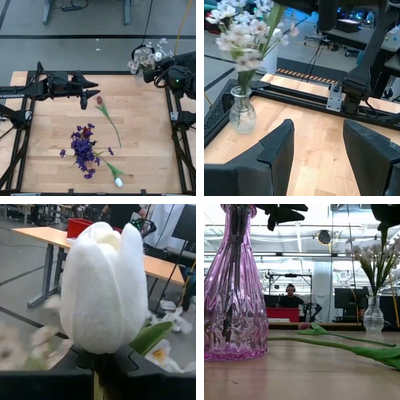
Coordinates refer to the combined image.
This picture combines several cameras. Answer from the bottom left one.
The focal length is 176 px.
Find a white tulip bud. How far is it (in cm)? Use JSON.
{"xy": [104, 285], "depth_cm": 7.1}
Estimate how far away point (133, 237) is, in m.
0.080
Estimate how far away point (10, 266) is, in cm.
302.0
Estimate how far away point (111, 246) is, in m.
0.078
